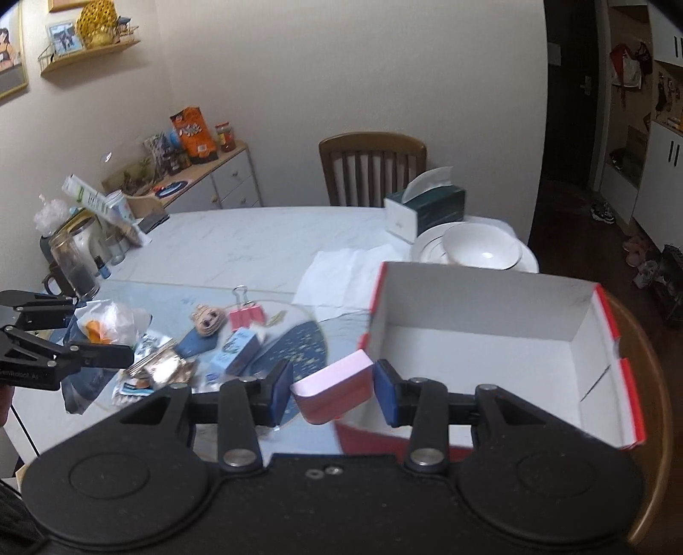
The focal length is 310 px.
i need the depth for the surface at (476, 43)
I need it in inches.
Around 32.0 inches.
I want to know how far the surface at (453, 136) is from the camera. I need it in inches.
Around 43.2 inches.
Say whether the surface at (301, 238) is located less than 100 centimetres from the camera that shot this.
Yes.
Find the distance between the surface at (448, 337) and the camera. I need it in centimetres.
Around 40.8 centimetres.
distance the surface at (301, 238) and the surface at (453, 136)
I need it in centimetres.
Around 86.7 centimetres.
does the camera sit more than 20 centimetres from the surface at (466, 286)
Yes.
